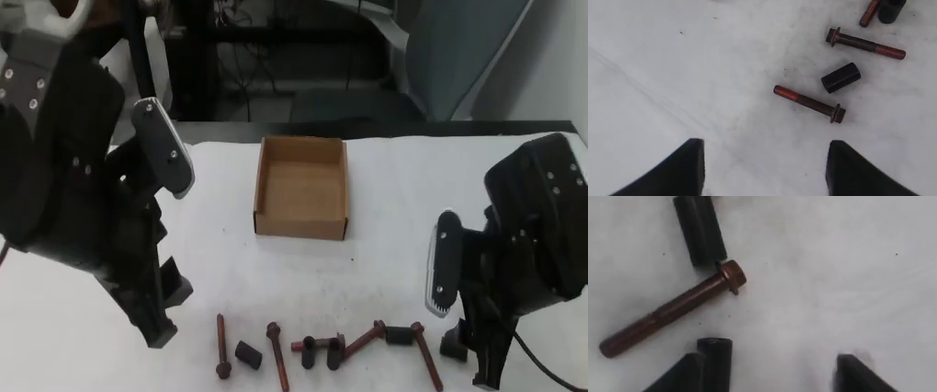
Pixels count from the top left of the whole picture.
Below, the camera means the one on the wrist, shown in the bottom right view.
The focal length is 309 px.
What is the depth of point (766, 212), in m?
0.169
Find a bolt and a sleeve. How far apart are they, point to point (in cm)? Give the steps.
Bolt: pixel (673, 308), depth ≈ 14.8 cm
Sleeve: pixel (715, 373), depth ≈ 15.2 cm
Gap in the image plane ≈ 3.7 cm
Depth gap = 15.2 − 14.8 = 0.4 cm
Total distance = √(gap in the image plane² + depth gap²) = √(3.7² + 0.4²) = 3.7 cm
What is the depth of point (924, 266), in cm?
21.6
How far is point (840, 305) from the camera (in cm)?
19.3
